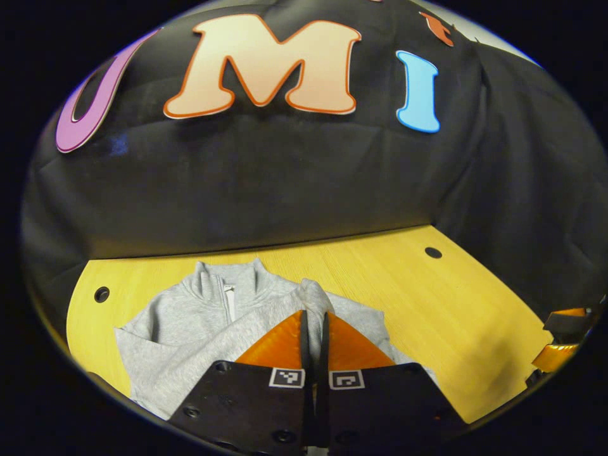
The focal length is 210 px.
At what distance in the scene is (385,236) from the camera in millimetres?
577

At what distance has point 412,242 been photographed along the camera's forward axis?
0.564m

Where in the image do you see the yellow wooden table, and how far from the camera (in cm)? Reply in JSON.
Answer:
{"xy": [452, 310], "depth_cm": 31.9}

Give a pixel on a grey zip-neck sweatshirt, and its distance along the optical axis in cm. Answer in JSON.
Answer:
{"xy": [192, 316], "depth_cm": 26.4}

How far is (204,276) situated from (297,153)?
0.314 metres

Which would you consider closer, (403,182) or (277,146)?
(277,146)

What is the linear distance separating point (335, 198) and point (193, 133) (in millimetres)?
327

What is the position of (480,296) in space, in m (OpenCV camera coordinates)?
(0.456, 0.204, 0.349)

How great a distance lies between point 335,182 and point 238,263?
11.43 inches

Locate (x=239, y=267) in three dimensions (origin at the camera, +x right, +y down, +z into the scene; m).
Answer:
(-0.129, 0.089, 0.384)

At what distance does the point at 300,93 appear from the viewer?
293 mm

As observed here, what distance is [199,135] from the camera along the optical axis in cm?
28.4

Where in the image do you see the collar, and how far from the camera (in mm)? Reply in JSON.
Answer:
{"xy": [227, 282], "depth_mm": 341}

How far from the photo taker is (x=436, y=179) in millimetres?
493

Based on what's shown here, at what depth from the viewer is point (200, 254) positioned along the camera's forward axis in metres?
0.425

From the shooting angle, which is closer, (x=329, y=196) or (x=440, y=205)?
(x=329, y=196)

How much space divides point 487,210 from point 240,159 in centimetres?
89.2

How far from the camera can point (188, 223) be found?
369 mm

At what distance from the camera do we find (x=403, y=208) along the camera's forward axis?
20.22 inches

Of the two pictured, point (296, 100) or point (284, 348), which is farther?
point (296, 100)
